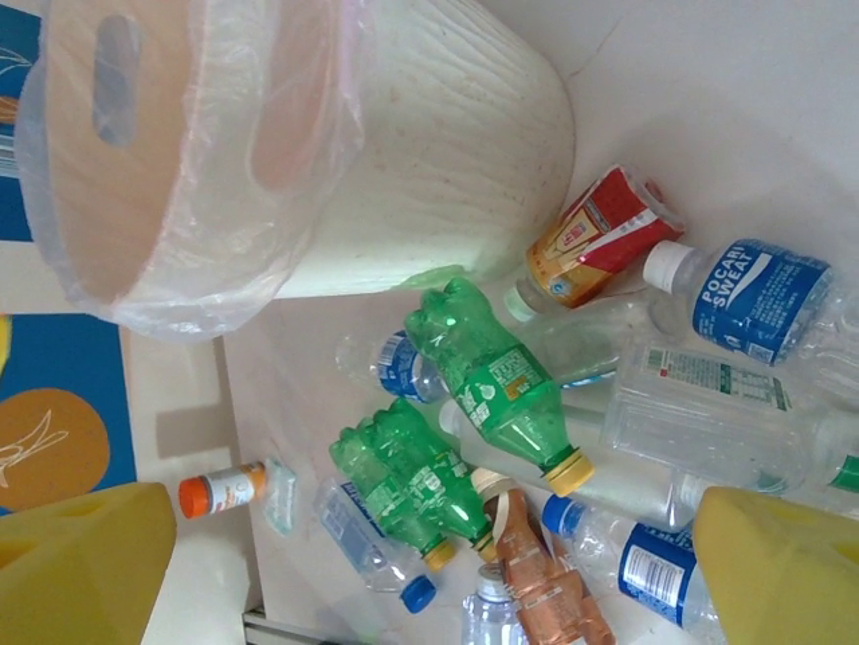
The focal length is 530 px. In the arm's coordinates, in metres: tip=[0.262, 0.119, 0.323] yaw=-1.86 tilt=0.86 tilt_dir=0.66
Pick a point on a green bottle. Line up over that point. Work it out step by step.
Green bottle: at (503, 389)
Going straight down, the gripper lands at: (758, 386)
Error right in the image: about -0.131 m
Error up in the image: about -0.010 m
Image right, in the arm's axes = (cos(yaw), sin(yaw)) = (cos(-1.86), sin(-1.86)) = (-0.285, -0.958)
Image up, in the arm's axes = (-sin(yaw), cos(yaw)) = (0.958, -0.285)
Move = error right * image right + error up * image up = -0.131 * (-0.285, -0.958) + (-0.010) * (0.958, -0.285) = (0.028, 0.128) m
Target = tip + move = (0.262, 0.119) + (0.028, 0.128) = (0.290, 0.247) m
Length of the move = sqrt(0.028^2 + 0.128^2) = 0.131 m
Lined up before moving (within 0.02 m)? 0.131 >= 0.02, so no
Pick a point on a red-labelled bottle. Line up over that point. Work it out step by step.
Red-labelled bottle: at (596, 234)
Going straight down, the gripper lands at: (758, 386)
Error right in the image: about -0.092 m
Error up in the image: about 0.089 m
Image right, in the arm's axes = (cos(yaw), sin(yaw)) = (cos(-1.86), sin(-1.86)) = (-0.285, -0.958)
Image up, in the arm's axes = (-sin(yaw), cos(yaw)) = (0.958, -0.285)
Move = error right * image right + error up * image up = -0.092 * (-0.285, -0.958) + 0.089 * (0.958, -0.285) = (0.111, 0.063) m
Target = tip + move = (0.262, 0.119) + (0.111, 0.063) = (0.373, 0.182) m
Length of the move = sqrt(0.111^2 + 0.063^2) = 0.128 m
Lined up before moving (within 0.02 m)? 0.128 >= 0.02, so no
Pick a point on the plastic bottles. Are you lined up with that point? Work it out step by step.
Plastic bottles: at (538, 444)
Going straight down, the gripper lands at: (758, 386)
Error right in the image: about -0.115 m
Error up in the image: about -0.045 m
Image right, in the arm's axes = (cos(yaw), sin(yaw)) = (cos(-1.86), sin(-1.86)) = (-0.285, -0.958)
Image up, in the arm's axes = (-sin(yaw), cos(yaw)) = (0.958, -0.285)
Move = error right * image right + error up * image up = -0.115 * (-0.285, -0.958) + (-0.045) * (0.958, -0.285) = (-0.010, 0.123) m
Target = tip + move = (0.262, 0.119) + (-0.010, 0.123) = (0.252, 0.242) m
Length of the move = sqrt((-0.010)^2 + 0.123^2) = 0.123 m
Lined up (within 0.02 m)? 0.123 >= 0.02, so no
